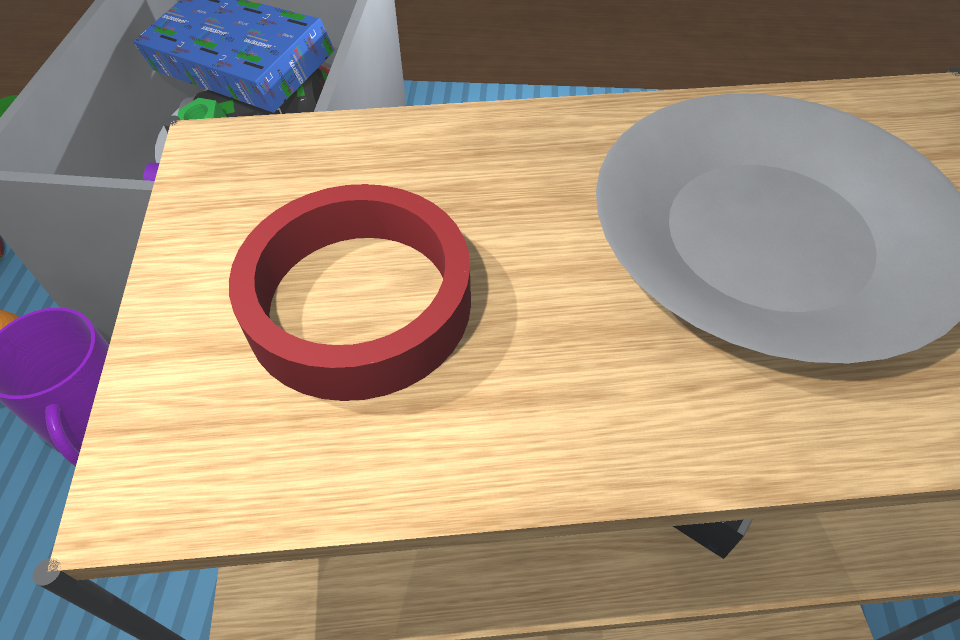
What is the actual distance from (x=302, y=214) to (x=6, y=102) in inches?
24.88

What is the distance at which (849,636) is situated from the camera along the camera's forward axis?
0.52m

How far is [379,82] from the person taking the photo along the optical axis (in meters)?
0.73

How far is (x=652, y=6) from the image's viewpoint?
2187mm

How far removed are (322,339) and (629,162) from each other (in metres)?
0.16

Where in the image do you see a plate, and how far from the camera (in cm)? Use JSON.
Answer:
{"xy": [785, 227], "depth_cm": 31.5}

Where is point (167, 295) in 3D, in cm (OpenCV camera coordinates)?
(-13.5, -1.1, 30.0)

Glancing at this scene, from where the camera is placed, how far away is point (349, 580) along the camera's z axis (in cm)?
38.6

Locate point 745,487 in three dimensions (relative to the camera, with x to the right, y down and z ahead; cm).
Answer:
(9.4, 6.0, 24.6)

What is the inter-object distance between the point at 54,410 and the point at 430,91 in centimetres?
60.5

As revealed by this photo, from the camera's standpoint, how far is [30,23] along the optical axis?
2.16 m

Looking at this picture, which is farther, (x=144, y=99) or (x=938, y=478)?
(x=144, y=99)

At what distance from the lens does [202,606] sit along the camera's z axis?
1.783 feet

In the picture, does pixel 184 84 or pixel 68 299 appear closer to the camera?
pixel 68 299

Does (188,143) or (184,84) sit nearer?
(188,143)

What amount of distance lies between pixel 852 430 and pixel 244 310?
0.23m

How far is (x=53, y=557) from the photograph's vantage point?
0.23 m

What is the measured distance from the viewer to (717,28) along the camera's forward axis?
211.1 cm

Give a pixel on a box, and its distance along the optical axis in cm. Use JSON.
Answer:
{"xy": [237, 48], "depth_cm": 63.4}
